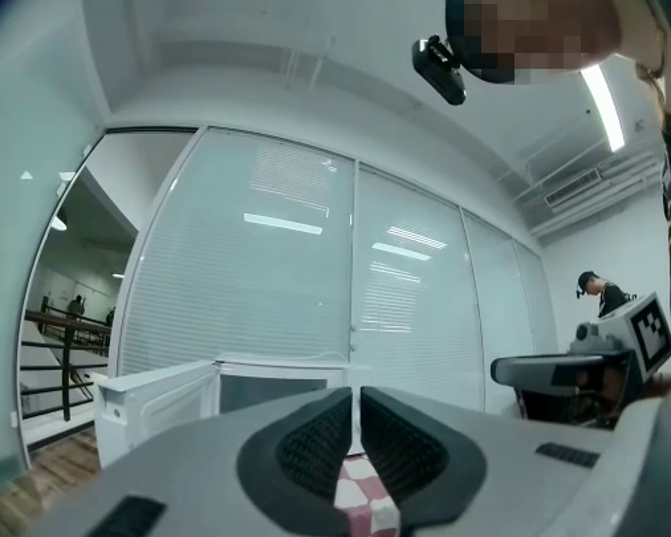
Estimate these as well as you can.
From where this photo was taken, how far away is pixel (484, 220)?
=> 186.2 cm
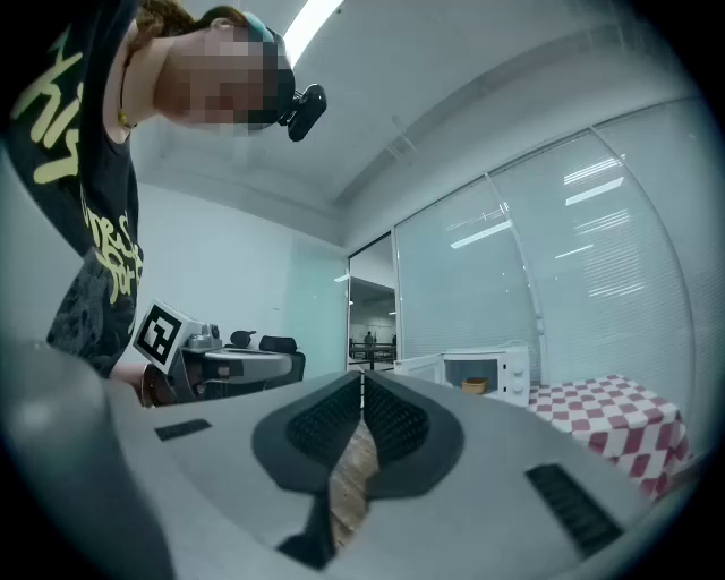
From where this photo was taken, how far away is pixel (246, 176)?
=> 196.7 cm
